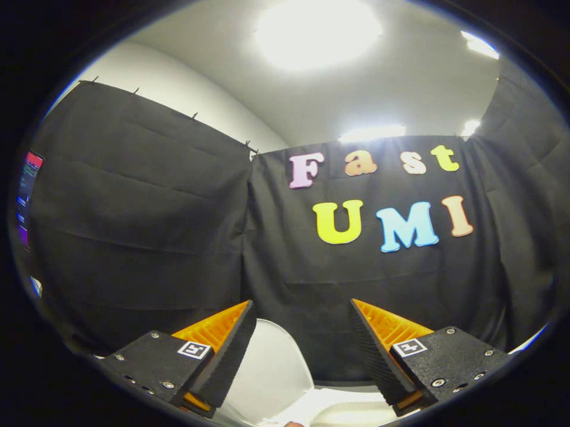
Question: How much further from the lens than pixel x=399, y=261 is pixel x=233, y=257 in centimetres?
Answer: 28 centimeters

Question: What distance is pixel x=401, y=86 from the camera at in centimetres?
Answer: 163 centimeters

Question: what depth is pixel x=372, y=223 at
Report lengths in centimetres.
Answer: 112 centimeters

Question: how far behind pixel x=417, y=194, depth-wise, is pixel x=388, y=97 in centimetres?
Answer: 83 centimeters

Question: Checking: how far is pixel x=401, y=86 from pixel x=417, y=194 in centimetres?
Answer: 192 centimeters

